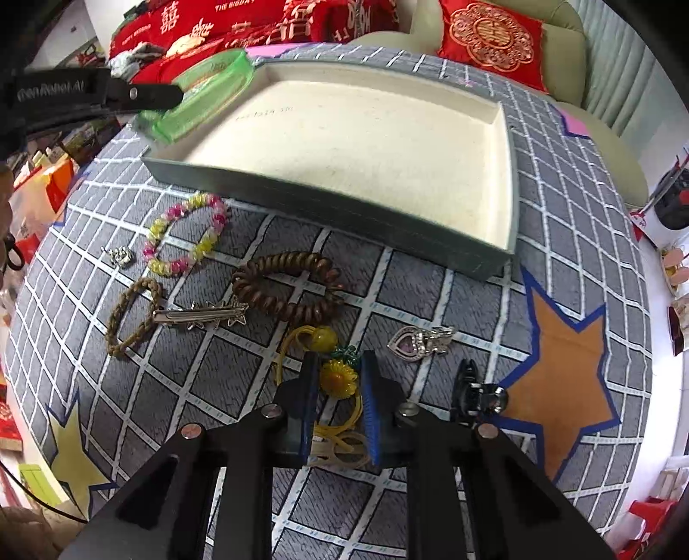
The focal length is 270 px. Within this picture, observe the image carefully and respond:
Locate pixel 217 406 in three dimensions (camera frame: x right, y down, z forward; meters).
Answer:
(-0.066, 0.061, 0.125)

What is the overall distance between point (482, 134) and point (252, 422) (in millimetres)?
293

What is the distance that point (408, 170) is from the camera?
0.578 feet

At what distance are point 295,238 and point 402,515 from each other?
0.562 ft

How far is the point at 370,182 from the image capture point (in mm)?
172

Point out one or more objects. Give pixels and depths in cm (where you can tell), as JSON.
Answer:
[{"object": "small silver charm", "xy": [119, 256], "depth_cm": 16.3}, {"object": "yellow sunflower hair tie", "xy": [340, 379]}, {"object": "bangle", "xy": [207, 93]}, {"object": "pink-yellow bead bracelet", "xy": [185, 237]}]

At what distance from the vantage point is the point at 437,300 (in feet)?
0.462

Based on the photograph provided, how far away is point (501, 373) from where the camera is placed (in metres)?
0.123

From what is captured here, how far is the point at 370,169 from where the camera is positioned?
6.96 inches

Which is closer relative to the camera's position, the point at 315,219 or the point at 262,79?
the point at 315,219

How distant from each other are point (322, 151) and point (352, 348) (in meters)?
0.151

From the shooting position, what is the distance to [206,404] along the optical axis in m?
0.125

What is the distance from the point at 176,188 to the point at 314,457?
0.230 m

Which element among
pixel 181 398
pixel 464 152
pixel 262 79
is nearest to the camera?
pixel 181 398

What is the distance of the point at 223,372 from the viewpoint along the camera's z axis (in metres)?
0.132

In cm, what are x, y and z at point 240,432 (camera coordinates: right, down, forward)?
(-2.8, 4.0, 6.5)

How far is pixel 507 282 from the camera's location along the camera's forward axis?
0.467 feet

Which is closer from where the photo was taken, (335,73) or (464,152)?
(464,152)
